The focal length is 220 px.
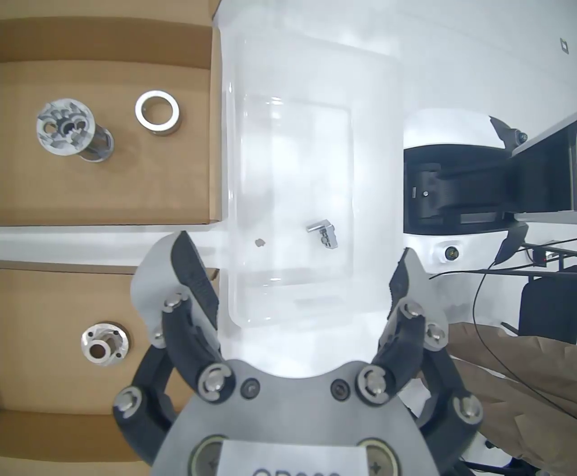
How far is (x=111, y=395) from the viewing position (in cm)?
26.8

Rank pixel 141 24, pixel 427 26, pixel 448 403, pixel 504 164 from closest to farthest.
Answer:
pixel 448 403 → pixel 141 24 → pixel 504 164 → pixel 427 26

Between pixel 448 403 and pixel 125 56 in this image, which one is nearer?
pixel 448 403

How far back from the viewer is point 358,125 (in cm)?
33.3

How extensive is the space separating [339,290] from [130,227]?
310 millimetres

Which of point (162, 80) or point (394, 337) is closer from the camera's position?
point (394, 337)

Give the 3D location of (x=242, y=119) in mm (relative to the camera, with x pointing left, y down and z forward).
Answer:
(61, -167, 298)

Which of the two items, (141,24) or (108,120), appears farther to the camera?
(108,120)

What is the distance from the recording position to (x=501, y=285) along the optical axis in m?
1.166

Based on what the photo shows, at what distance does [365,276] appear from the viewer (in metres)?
0.349

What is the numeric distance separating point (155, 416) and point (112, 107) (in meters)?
0.338

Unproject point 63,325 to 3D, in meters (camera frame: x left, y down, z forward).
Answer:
(0.280, 0.109, 0.251)

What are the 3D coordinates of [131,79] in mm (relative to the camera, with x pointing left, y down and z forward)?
(195, -202, 256)

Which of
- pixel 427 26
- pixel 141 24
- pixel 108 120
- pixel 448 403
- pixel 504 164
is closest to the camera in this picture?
pixel 448 403

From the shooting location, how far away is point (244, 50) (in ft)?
0.949

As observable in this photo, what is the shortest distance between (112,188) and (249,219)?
178 mm

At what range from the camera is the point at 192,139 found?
0.279 m

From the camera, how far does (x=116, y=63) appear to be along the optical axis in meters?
0.251

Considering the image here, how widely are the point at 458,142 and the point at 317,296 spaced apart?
2.262ft

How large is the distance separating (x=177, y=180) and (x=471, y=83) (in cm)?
134.0

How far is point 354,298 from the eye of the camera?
0.347 meters

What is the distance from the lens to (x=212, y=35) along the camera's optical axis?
0.702 ft

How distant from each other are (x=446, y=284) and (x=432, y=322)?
1.298m
